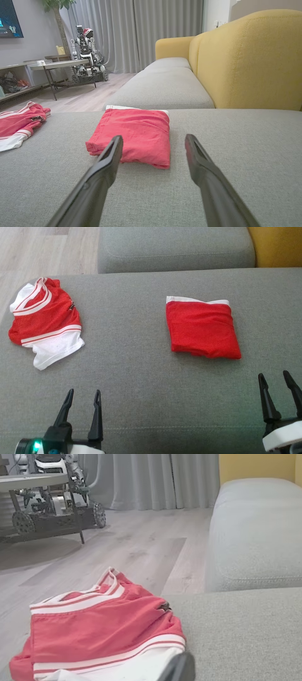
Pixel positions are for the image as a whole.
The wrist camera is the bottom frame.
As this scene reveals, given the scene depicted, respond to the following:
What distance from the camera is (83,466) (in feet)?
12.995

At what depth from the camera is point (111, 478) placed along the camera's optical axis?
3.959 metres

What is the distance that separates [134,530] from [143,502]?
1108 mm

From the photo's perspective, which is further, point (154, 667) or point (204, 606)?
point (204, 606)

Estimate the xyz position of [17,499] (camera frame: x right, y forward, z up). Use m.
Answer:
(-0.989, 3.159, 0.511)

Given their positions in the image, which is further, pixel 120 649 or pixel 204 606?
pixel 204 606

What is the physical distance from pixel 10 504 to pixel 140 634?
122.50 inches

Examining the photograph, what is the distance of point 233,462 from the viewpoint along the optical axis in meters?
2.822

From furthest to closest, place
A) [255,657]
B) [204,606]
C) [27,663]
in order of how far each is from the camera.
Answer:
1. [204,606]
2. [27,663]
3. [255,657]

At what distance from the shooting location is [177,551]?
224.7cm

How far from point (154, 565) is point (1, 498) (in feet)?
5.815

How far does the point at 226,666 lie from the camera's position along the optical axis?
0.348 m

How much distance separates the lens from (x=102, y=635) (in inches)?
16.17

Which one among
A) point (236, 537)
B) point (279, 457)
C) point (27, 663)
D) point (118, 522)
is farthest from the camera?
point (118, 522)

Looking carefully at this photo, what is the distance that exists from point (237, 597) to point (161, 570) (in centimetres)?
140.4

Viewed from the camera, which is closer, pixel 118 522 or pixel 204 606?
pixel 204 606

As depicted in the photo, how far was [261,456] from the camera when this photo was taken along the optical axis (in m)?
2.694

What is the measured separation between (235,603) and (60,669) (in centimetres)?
24.1

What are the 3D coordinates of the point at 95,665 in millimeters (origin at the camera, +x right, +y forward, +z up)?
(-58, 394, -105)

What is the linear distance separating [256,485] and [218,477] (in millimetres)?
1595

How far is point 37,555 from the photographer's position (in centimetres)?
248.5

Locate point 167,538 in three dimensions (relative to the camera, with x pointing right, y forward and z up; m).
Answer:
(0.121, 2.600, 0.205)

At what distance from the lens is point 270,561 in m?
0.744
